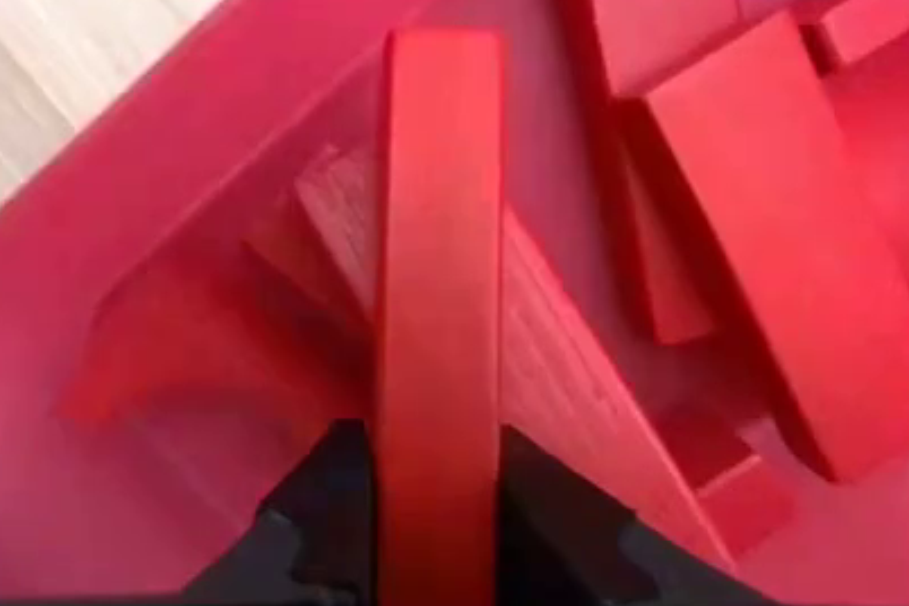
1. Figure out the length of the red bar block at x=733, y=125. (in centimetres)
approximately 7.0 cm
